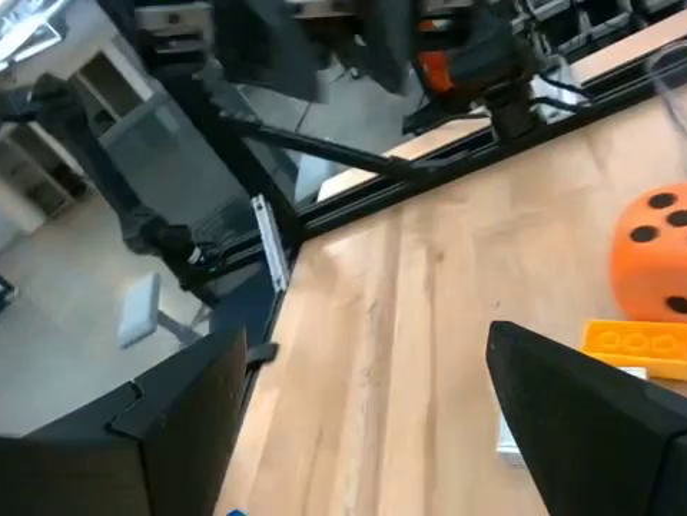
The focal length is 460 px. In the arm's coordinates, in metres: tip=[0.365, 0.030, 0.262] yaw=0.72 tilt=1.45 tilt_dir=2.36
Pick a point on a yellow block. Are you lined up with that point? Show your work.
Yellow block: pixel (639, 349)
Where the gripper would land if it went straight down: below the image
Gap right in the image ≈ 0.103 m
Gap up in the image ≈ 0.154 m
Image right, in the arm's axes = (cos(yaw), sin(yaw)) = (cos(0.72), sin(0.72)) = (0.752, 0.659)
Image up, in the arm's axes = (-sin(yaw), cos(yaw)) = (-0.659, 0.752)
Move = gap right * image right + gap up * image up = 0.103 * (0.752, 0.659) + 0.154 * (-0.659, 0.752) = (-0.024, 0.184) m
Goal = tip + move = (0.365, 0.030) + (-0.024, 0.184) = (0.341, 0.214) m
Length of the move = sqrt((-0.024)^2 + 0.184^2) = 0.186 m
Lined up (within 0.02 m)? 0.186 >= 0.02, so no
